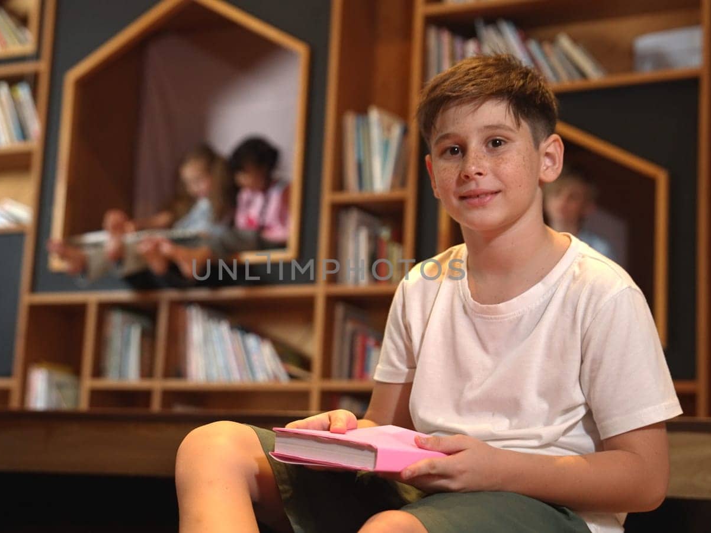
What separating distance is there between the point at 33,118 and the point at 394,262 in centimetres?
172

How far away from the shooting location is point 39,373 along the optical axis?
12.5 ft

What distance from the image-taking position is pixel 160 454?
7.20 feet

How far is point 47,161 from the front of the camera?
3985 millimetres

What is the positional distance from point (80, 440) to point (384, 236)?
1.43 meters

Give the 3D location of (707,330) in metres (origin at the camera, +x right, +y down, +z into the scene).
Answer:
(1.01, 0.18, 2.91)

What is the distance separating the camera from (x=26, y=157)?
413 cm

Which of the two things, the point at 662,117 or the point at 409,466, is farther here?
the point at 662,117

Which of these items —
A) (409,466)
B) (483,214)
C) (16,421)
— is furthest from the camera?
(16,421)

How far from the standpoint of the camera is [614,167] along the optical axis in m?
3.20

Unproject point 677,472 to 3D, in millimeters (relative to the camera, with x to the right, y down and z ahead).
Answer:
(564, 362, 1771)

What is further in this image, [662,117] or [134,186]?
[134,186]

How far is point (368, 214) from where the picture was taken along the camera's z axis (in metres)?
3.49

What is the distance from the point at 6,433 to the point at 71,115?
6.06 ft

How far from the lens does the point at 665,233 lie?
2.99 m

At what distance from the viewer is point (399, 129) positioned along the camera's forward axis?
3369mm

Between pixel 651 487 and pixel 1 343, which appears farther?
pixel 1 343

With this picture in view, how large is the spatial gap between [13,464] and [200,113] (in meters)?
1.99

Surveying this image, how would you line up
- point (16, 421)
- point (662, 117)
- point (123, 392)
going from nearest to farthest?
point (16, 421), point (662, 117), point (123, 392)

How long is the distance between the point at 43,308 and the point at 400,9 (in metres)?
1.81

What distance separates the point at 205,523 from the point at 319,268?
2.43 meters

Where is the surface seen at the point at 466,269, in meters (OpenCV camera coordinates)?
(0.14, 0.00, 1.30)

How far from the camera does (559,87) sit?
3143mm
